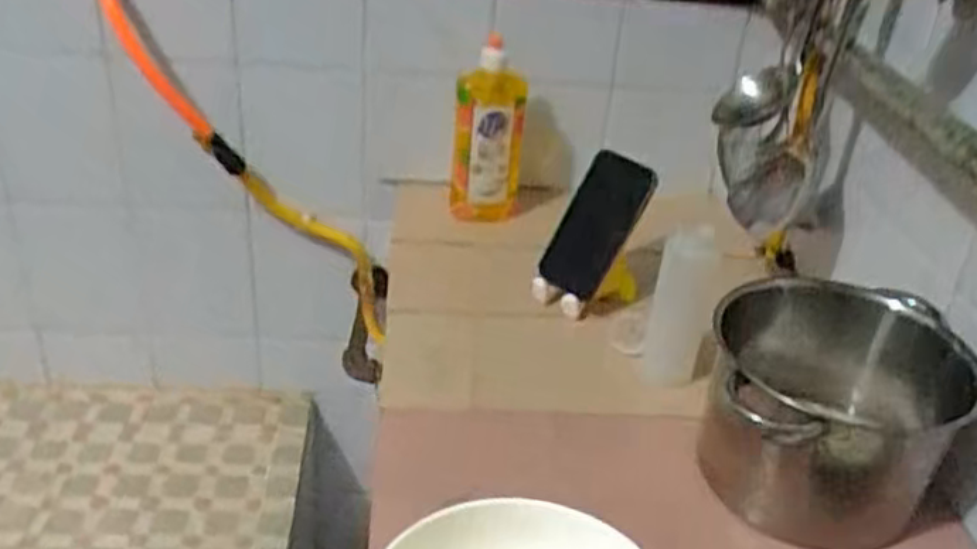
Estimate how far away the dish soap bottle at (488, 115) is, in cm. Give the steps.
Opposite edges: (494, 31), (482, 221)
True size ~ 21.5 cm
Size in pixels = sqrt((494 - 482)**2 + (221 - 31)**2) = 190 px
Focal length ~ 900 px
Depth = focal length * true size / size in pixels = 900 * 21.5 / 190 = 101.8 cm
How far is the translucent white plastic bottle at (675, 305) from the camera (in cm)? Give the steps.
Opposite edges: (697, 225), (666, 386)
True size ~ 15.2 cm
Size in pixels = sqrt((697 - 666)**2 + (386 - 225)**2) = 164 px
Depth = focal length * true size / size in pixels = 900 * 15.2 / 164 = 83.4 cm
